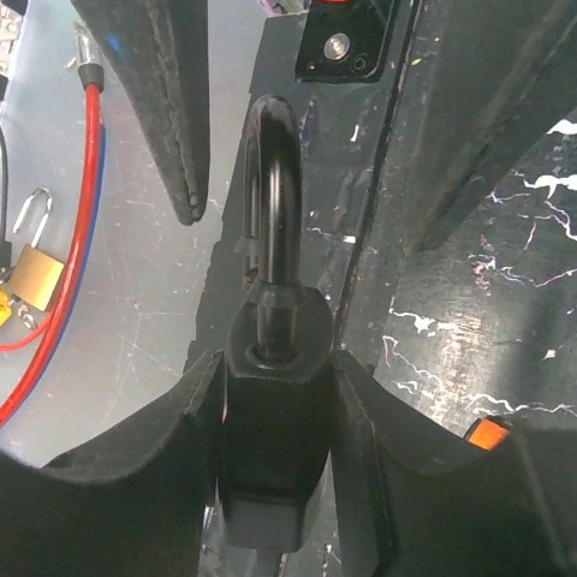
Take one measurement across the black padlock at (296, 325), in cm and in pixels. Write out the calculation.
True size ~ 2.4 cm
Edge pixels: (234, 322), (333, 327)
Size in pixels = sqrt((333 - 234)**2 + (327 - 322)**2) = 99 px
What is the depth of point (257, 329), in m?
0.112
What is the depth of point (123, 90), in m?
0.508
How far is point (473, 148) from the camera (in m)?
0.083
